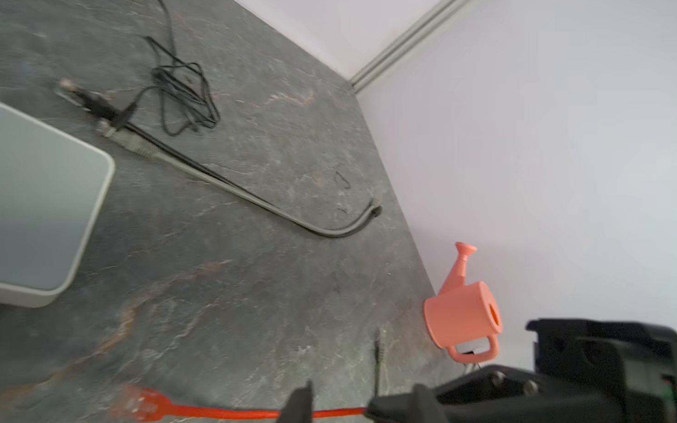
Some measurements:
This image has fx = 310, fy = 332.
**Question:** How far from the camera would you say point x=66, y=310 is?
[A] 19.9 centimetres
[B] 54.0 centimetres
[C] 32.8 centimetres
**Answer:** [A] 19.9 centimetres

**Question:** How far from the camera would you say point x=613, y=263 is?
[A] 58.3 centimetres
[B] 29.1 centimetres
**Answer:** [A] 58.3 centimetres

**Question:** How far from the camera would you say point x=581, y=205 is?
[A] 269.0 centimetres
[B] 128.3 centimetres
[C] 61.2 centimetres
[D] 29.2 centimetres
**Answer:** [C] 61.2 centimetres

